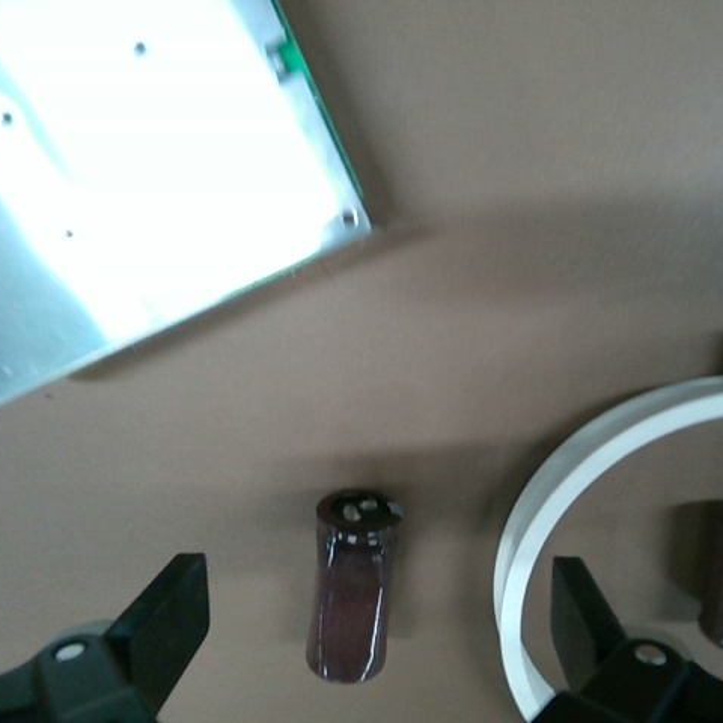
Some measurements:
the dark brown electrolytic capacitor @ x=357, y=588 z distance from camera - 196 mm.
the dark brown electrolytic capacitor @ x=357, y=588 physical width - 25 mm.
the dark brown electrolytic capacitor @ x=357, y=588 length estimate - 67 mm.
